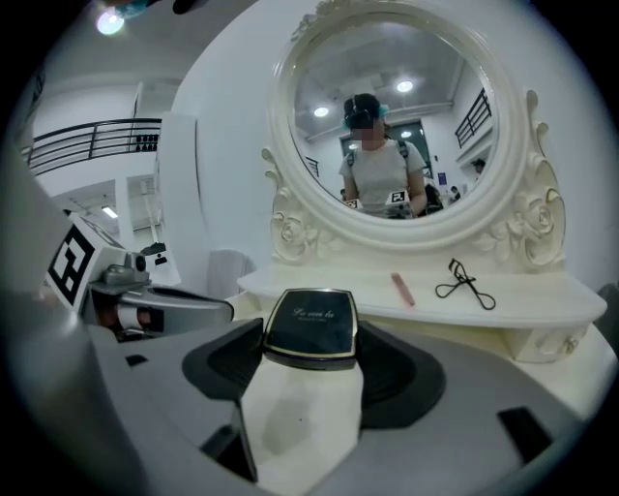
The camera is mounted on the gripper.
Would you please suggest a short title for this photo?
Gripper at a White Vanity
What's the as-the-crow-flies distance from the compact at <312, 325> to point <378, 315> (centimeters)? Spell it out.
eleven centimetres
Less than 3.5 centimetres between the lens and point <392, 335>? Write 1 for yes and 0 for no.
0
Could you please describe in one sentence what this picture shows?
A fisheye view shows a gripper at a small dark item on an ornate white vanity, with an eyelash curler and a pink item nearby and a person reflected in the mirror.
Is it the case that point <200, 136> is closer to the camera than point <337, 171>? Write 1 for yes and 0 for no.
0
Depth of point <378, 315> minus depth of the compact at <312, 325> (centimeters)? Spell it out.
six centimetres
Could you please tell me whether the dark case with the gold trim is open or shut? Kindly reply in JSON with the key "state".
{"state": "shut"}
